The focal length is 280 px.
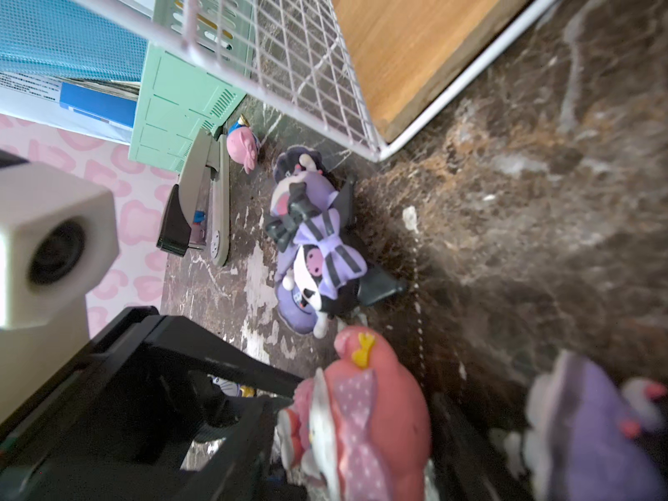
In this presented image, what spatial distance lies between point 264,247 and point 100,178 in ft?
1.86

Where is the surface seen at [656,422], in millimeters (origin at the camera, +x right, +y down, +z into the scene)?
(69, 35, 56)

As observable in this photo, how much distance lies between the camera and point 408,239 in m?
0.12

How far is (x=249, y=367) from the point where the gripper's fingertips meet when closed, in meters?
0.05

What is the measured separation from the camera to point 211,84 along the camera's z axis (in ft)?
1.00

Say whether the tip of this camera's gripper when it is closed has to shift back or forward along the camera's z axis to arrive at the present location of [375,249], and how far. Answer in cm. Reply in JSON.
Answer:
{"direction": "forward", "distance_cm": 3.5}

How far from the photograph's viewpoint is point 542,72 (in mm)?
82

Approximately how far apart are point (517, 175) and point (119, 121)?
50.7cm

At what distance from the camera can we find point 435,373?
0.323 feet

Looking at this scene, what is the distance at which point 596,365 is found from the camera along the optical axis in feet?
0.21

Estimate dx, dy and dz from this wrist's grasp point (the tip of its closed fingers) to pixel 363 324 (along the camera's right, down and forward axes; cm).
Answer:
(0.8, -1.9, 3.5)

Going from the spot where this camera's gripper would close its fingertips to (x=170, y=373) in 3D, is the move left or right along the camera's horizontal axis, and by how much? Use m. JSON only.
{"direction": "left", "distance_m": 0.079}

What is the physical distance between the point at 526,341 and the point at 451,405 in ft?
0.09

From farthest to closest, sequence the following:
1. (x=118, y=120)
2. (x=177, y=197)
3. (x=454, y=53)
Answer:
(x=118, y=120), (x=177, y=197), (x=454, y=53)

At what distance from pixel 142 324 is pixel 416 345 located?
12.5 centimetres

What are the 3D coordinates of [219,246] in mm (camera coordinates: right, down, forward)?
(-117, -4, 298)

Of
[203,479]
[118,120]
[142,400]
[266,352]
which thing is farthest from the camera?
[118,120]

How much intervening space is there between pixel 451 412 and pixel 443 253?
0.160 feet

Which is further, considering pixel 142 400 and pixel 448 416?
pixel 142 400

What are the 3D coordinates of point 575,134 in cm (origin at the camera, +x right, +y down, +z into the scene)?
(6.7, -3.0, 7.4)

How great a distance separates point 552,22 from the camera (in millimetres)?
82

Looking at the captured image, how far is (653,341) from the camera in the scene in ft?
0.19

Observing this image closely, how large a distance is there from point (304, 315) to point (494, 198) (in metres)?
0.09

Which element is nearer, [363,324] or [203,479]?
[203,479]

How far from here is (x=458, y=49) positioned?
0.09 m

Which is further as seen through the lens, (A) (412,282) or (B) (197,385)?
(B) (197,385)

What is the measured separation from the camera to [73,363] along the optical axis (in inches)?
4.61
